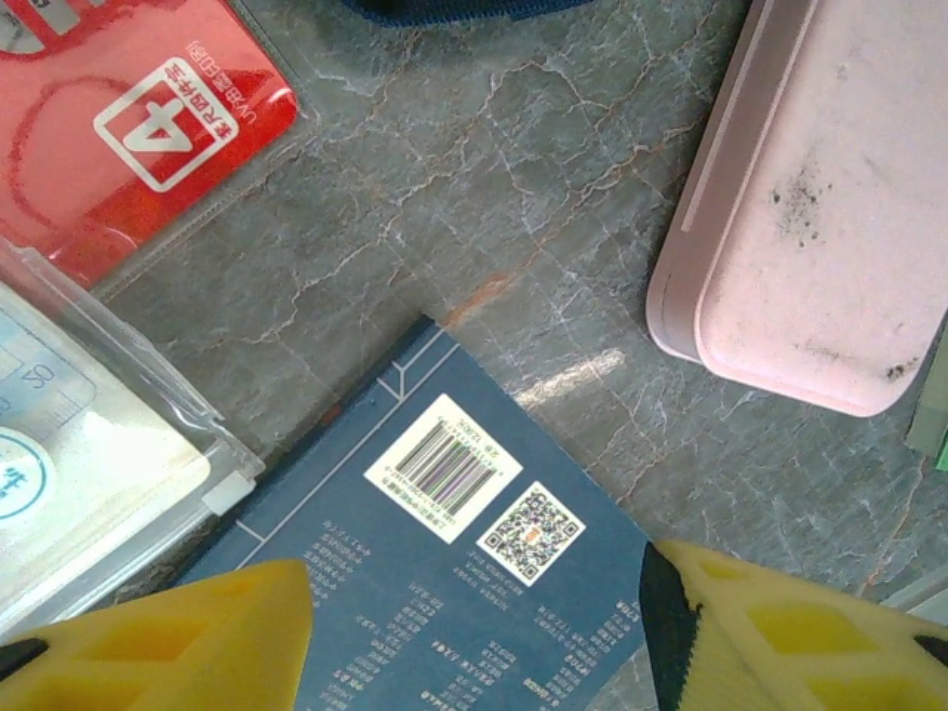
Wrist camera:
the pink pencil case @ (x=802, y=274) left-right offset relative to the gripper: 8.4 cm to the right.
the red packet fingertip range: 10.8 cm.
the pink pencil case ahead of fingertips along the gripper's pointing direction: 7.6 cm.
